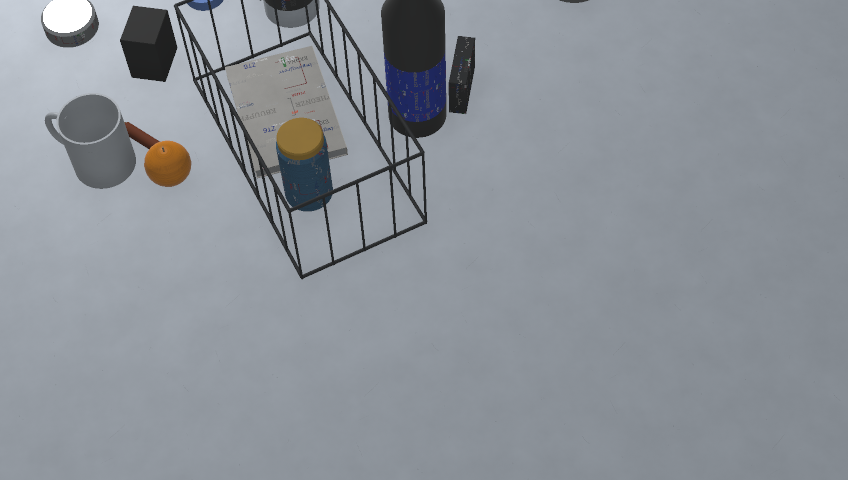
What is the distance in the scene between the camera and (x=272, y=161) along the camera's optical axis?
2.068 metres

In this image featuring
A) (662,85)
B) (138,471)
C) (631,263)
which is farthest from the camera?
(662,85)

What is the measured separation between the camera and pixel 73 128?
206.0cm

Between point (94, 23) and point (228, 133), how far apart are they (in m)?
0.331

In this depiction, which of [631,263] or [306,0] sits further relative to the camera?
[306,0]

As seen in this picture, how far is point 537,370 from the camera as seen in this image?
1.900 meters

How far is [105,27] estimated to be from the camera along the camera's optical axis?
2237 millimetres

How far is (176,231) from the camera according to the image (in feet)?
6.663

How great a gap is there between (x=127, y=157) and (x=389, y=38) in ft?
1.420

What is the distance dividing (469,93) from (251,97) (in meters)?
0.330

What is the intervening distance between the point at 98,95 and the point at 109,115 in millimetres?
46

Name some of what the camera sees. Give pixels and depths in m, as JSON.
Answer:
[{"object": "box", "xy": [461, 75], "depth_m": 2.077}, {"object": "mug", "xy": [92, 125], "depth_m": 2.084}]

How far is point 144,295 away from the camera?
197.6 centimetres

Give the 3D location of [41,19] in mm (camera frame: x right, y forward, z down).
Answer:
(-599, 2207, -346)

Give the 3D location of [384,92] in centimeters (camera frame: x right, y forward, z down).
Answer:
(-5.4, 193.3, -20.2)

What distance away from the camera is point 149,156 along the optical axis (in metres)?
2.033

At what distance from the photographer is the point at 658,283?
6.453 feet

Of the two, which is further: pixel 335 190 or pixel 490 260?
pixel 490 260
